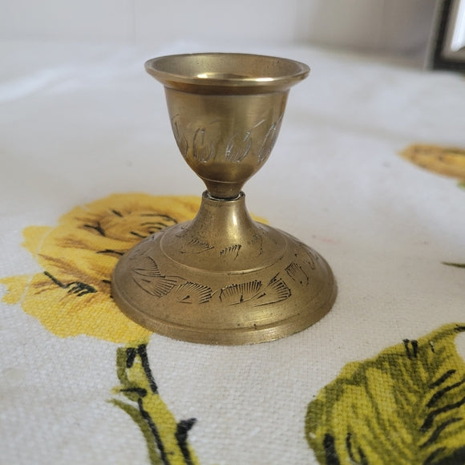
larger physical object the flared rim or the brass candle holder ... the brass candle holder
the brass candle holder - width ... 5.4cm
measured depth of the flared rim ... 23.6cm
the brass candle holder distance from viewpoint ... 23.5cm
